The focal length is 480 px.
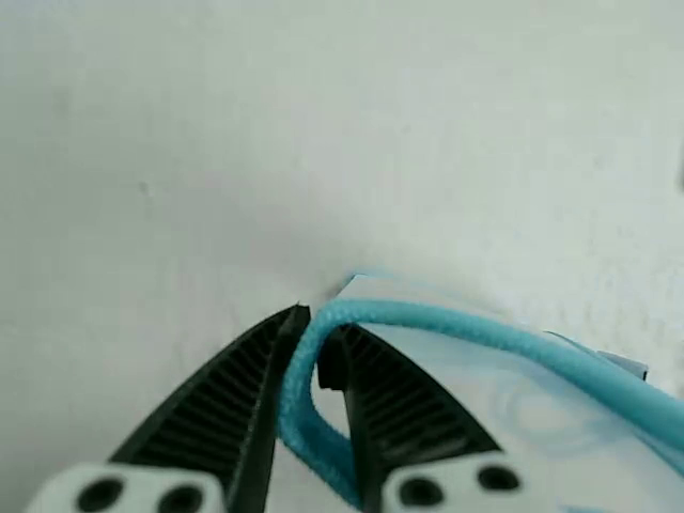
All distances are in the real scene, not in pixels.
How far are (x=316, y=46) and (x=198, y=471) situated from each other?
24.9 cm

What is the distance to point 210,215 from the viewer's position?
0.273 metres

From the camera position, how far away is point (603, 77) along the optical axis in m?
0.287

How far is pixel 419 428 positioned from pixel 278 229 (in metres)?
0.199

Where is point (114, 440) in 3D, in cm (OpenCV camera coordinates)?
(-12.0, 10.6, 27.2)

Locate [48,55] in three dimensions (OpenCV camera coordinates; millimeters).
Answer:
(-154, -107, 266)

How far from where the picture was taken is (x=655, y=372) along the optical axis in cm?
29.4

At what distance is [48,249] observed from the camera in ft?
0.879

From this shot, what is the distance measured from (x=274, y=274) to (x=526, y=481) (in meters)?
0.214

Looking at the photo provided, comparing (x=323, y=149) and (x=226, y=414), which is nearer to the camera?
(x=226, y=414)

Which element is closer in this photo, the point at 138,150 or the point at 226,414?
the point at 226,414

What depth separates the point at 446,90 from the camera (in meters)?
0.282

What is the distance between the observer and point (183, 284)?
0.273 metres

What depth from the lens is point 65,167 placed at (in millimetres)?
268

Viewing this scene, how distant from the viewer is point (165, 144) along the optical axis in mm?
271

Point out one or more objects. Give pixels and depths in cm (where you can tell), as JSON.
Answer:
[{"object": "white table", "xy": [214, 139], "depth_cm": 27.3}, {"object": "pouch", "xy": [513, 395]}]

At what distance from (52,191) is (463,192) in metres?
0.230
